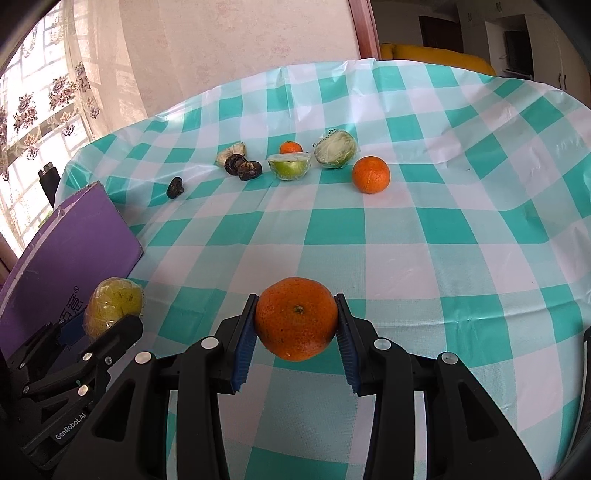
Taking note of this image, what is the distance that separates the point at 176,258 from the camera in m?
0.242

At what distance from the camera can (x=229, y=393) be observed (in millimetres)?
63

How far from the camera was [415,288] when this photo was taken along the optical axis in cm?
15.4

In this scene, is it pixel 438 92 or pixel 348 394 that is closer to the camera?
pixel 348 394

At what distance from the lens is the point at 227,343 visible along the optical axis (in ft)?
0.261

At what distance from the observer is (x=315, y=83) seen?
0.368 m

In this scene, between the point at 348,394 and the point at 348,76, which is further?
the point at 348,76

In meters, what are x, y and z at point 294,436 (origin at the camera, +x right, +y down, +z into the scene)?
(-0.001, 0.112, 0.098)

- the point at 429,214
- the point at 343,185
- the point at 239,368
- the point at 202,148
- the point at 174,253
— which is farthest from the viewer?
the point at 202,148

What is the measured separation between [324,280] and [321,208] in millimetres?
100

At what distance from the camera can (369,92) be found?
33.8cm

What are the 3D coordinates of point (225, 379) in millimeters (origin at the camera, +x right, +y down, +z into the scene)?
(-23, 44, 62)

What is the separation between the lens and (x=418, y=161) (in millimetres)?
293

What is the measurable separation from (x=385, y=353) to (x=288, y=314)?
0.044 m

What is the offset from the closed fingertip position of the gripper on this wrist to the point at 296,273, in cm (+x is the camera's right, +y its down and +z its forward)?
(-0.2, -1.3, 6.1)

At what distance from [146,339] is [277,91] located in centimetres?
47.2

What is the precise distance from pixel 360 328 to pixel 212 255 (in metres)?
0.185

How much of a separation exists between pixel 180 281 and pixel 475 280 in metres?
0.274

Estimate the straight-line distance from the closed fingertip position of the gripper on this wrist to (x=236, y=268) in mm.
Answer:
100

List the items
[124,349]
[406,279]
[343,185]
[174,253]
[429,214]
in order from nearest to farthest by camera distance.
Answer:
[124,349] < [406,279] < [429,214] < [174,253] < [343,185]

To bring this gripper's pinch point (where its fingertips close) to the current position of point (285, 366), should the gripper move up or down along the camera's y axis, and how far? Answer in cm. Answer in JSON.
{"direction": "down", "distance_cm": 4.2}

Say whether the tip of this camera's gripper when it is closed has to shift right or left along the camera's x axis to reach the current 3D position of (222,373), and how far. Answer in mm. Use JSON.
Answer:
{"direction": "left", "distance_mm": 26}

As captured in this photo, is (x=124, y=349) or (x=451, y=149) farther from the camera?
(x=451, y=149)

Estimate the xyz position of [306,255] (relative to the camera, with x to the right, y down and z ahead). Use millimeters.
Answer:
(9, 9, 203)

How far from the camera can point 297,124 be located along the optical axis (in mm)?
400

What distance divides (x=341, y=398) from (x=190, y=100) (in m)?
0.635

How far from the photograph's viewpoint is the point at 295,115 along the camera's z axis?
0.398 m
